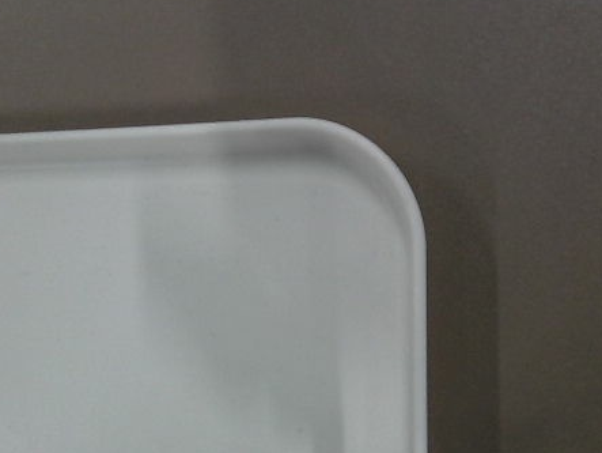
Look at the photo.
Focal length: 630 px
Prompt: Is the spot at pixel (215, 222) nearer to the point the photo was taken from than the spot at pixel (555, 241)? Format: JSON
Response: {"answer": false}

Prompt: Relative to the camera, is the spot at pixel (427, 290) nearer than the spot at pixel (114, 397)? Format: JSON
Response: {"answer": true}

Prompt: What distance separates the spot at pixel (295, 370) from the camera? (in centimeters) Format: JSON
Response: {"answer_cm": 18.2}

Prompt: Estimate how far from the lens the spot at pixel (344, 60) is. (in centimeters) Format: JSON
Response: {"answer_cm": 17.7}

Prompt: Estimate how far from the lens the spot at pixel (537, 392) is. (in centimeters) Format: JSON
Response: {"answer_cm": 16.2}

Prompt: What is the Euclidean distance between the spot at pixel (537, 392) and the spot at pixel (215, 222)? (in centimeters) Format: JSON
Response: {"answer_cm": 10.3}

